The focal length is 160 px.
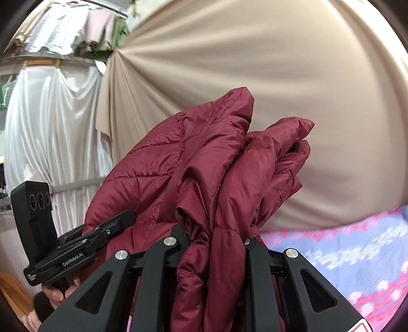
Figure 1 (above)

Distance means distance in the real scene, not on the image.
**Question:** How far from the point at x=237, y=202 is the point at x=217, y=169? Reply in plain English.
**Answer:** They're about 2.3 centimeters apart.

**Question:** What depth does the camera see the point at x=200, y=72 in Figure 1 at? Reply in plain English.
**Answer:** Depth: 41.2 centimeters.

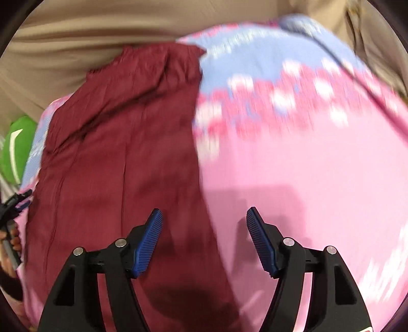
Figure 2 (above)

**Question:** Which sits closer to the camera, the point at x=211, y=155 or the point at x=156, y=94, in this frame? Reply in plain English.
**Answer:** I'd say the point at x=211, y=155.

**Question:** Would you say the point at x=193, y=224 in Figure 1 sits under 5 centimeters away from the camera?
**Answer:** no

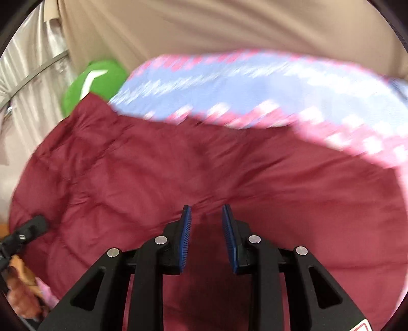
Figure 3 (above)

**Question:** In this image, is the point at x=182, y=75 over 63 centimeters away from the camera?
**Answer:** no

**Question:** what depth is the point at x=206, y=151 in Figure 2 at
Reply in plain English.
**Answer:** The point at x=206, y=151 in Figure 2 sits about 15.7 centimeters away.

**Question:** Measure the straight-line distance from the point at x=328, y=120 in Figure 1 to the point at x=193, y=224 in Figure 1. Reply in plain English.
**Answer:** It's about 46.9 centimeters.

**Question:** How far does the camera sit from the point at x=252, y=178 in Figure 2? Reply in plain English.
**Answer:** The depth is 13.3 centimeters.

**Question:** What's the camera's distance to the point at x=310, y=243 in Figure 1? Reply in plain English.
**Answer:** Maybe 38.8 centimeters.

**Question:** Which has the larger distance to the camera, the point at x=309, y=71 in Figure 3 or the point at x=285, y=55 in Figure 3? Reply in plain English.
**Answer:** The point at x=285, y=55 in Figure 3 is more distant.

